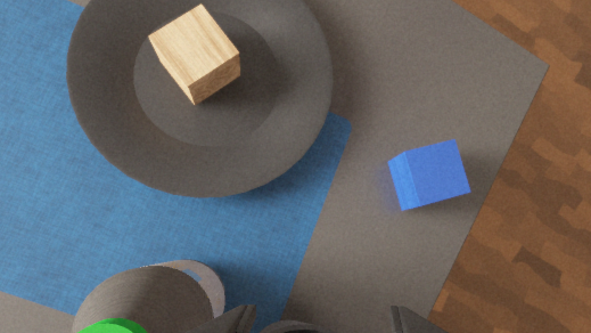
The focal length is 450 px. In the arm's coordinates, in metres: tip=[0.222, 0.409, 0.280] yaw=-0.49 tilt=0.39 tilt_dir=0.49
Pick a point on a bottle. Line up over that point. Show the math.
Bottle: pixel (144, 303)
Where the gripper would land: (277, 271)
Gap right in the picture: about -0.068 m
Gap up in the picture: about -0.004 m
Picture right, in the arm's axes = (cos(yaw), sin(yaw)) = (cos(-0.49), sin(-0.49)) = (0.882, -0.471)
Picture up, in the arm's axes = (-sin(yaw), cos(yaw)) = (0.471, 0.882)
Move = gap right * picture right + gap up * picture up = -0.068 * (0.882, -0.471) + (-0.004) * (0.471, 0.882) = (-0.062, 0.029) m
New position = tip + move = (0.222, 0.409) + (-0.062, 0.029) = (0.160, 0.438) m
Distance to move = sqrt((-0.062)^2 + 0.029^2) = 0.068 m
Lined up before moving (within 0.02 m)? 0.068 >= 0.02, so no
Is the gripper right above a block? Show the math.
Block: pixel (428, 175)
Where the gripper would land: (277, 271)
Gap right in the picture: about 0.116 m
Gap up in the picture: about 0.078 m
Picture right, in the arm's axes = (cos(yaw), sin(yaw)) = (cos(-0.49), sin(-0.49)) = (0.882, -0.471)
Picture up, in the arm's axes = (-sin(yaw), cos(yaw)) = (0.471, 0.882)
Move = gap right * picture right + gap up * picture up = 0.116 * (0.882, -0.471) + 0.078 * (0.471, 0.882) = (0.139, 0.014) m
New position = tip + move = (0.222, 0.409) + (0.139, 0.014) = (0.361, 0.423) m
Distance to move = sqrt(0.139^2 + 0.014^2) = 0.140 m
Lined up (within 0.02 m)? 0.140 >= 0.02, so no
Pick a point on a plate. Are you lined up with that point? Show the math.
Plate: pixel (229, 120)
Where the gripper would land: (277, 271)
Gap right in the picture: about -0.044 m
Gap up in the picture: about 0.125 m
Picture right, in the arm's axes = (cos(yaw), sin(yaw)) = (cos(-0.49), sin(-0.49)) = (0.882, -0.471)
Picture up, in the arm's axes = (-sin(yaw), cos(yaw)) = (0.471, 0.882)
Move = gap right * picture right + gap up * picture up = -0.044 * (0.882, -0.471) + 0.125 * (0.471, 0.882) = (0.020, 0.131) m
New position = tip + move = (0.222, 0.409) + (0.020, 0.131) = (0.242, 0.540) m
Distance to move = sqrt(0.020^2 + 0.131^2) = 0.133 m
Lined up (within 0.02 m)? 0.133 >= 0.02, so no
